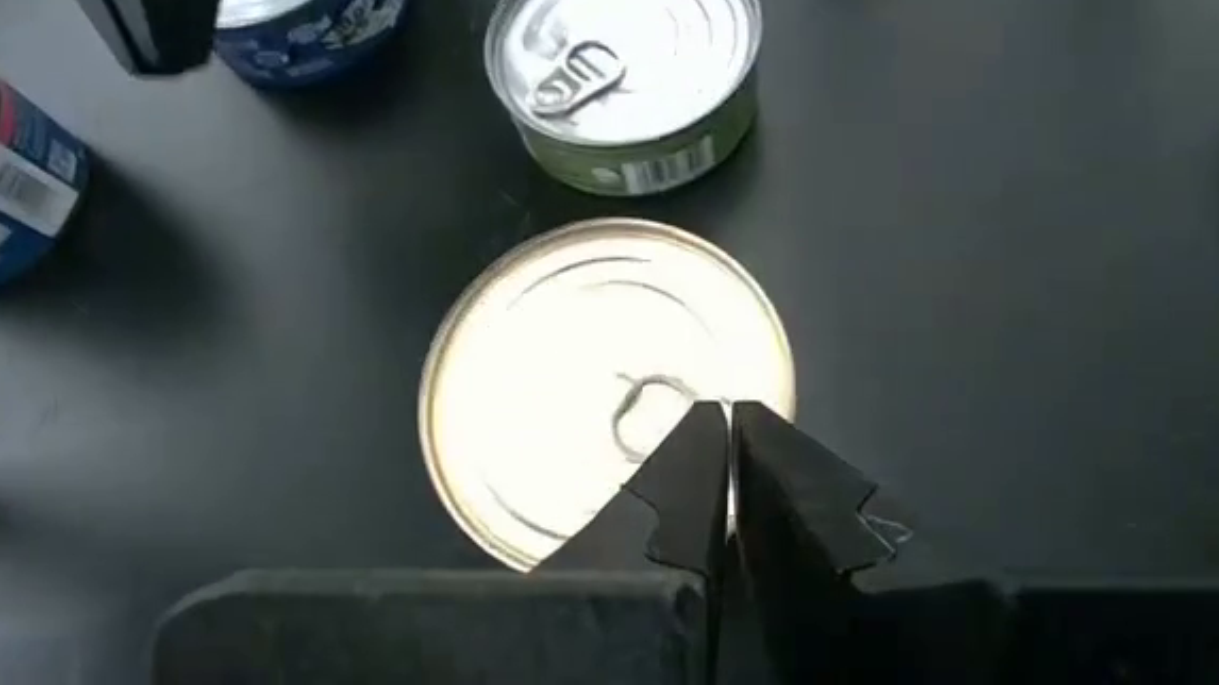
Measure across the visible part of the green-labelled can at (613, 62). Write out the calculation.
Actual size ≈ 8.3 cm
Endpoints: (486, 62), (756, 62)
Size in the image = 756 − 486 = 270 px
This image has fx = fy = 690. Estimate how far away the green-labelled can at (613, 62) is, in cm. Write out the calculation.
Distance = focal length × actual size / size in the image = 690 × 8.3 / 270 = 21.2 cm
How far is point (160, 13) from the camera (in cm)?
13.6
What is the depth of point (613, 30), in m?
0.215
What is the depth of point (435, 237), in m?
0.228
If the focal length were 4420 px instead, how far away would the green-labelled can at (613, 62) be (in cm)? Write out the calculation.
Distance = focal length × actual size / size in the image = 4420 × 8.3 / 270 = 135.9 cm
